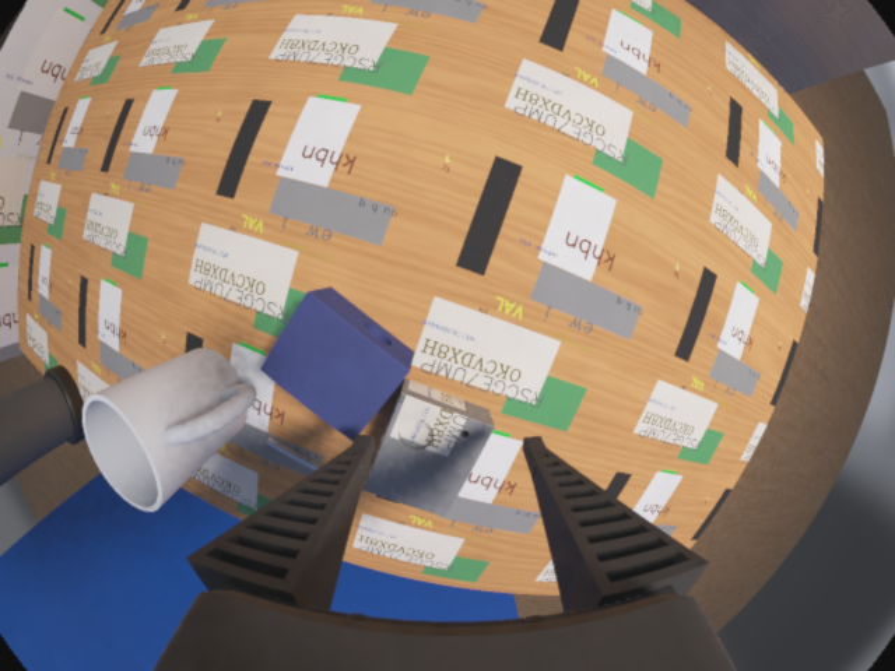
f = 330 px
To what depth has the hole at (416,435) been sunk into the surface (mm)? 4
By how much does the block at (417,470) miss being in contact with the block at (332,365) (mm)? 5
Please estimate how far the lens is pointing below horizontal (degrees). 78
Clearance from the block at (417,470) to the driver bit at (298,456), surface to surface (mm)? 20
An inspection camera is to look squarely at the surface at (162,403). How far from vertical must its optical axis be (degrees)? 90
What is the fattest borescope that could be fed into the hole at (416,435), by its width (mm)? 20
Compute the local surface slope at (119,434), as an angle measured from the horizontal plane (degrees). 90
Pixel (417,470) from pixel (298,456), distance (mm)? 86
